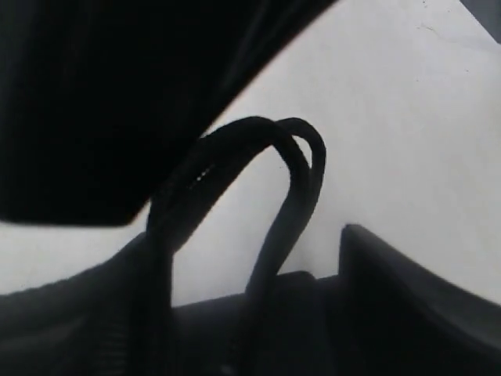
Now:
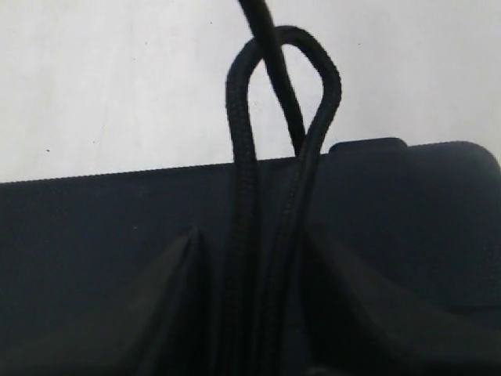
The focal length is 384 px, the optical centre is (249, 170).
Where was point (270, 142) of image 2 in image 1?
[206, 265]
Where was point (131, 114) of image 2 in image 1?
[68, 248]
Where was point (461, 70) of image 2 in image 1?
[372, 183]
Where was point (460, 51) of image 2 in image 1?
[370, 167]
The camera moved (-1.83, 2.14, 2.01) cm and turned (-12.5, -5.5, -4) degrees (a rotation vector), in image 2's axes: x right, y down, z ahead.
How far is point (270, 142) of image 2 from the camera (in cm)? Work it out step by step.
In image 1: (206, 265)
Lens distortion: small
Corrected for the turn = (206, 265) rotated by (12.5, 5.5, 4) degrees = (240, 177)
Shift in y = 177 - 142 = 35 px
Pixels from centre = 177 - 170 = 7 px
Depth = (focal length · move down - pixels from centre · move ahead) / shift = (384 · 2.14 - 7 · 2.01) / 35 = (821.76 - 14.07) / 35 = 807.69 / 35 = 23.1 cm
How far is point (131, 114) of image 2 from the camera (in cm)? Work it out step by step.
In image 1: (68, 248)
Lens distortion: small
Corrected for the turn = (68, 248) rotated by (12.5, 5.5, 4) degrees = (112, 151)
Shift in y = 151 - 114 = 37 px
Pixels from centre = 151 - 170 = -19 px
Depth = (focal length · move down - pixels from centre · move ahead) / shift = (384 · 2.14 - (-19) · 2.01) / 37 = (821.76 - (-38.19)) / 37 = 859.95 / 37 = 23.2 cm
